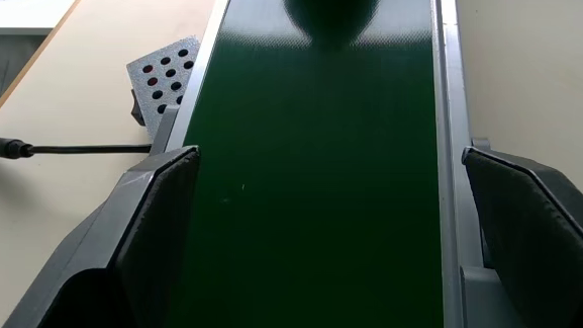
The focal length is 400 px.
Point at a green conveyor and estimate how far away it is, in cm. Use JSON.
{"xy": [314, 251], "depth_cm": 10.8}
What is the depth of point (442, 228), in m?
0.10
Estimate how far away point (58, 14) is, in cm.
29.1
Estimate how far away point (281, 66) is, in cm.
14.7
